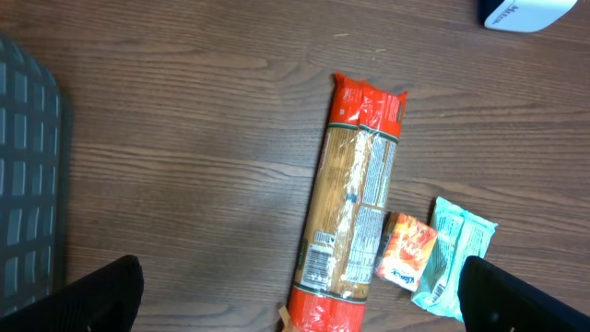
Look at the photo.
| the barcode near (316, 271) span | 3.9 cm. |
